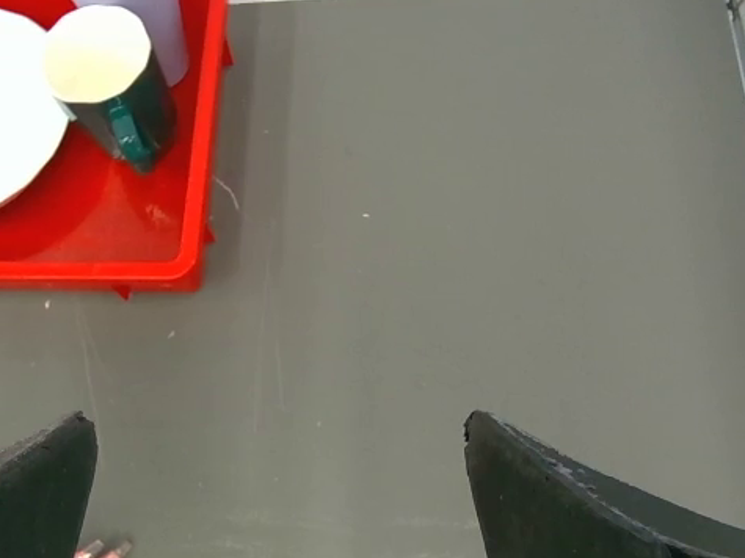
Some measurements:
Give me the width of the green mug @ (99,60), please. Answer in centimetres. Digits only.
7.3
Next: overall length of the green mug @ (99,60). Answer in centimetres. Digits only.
12.8
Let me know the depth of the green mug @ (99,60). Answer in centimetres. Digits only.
43.7
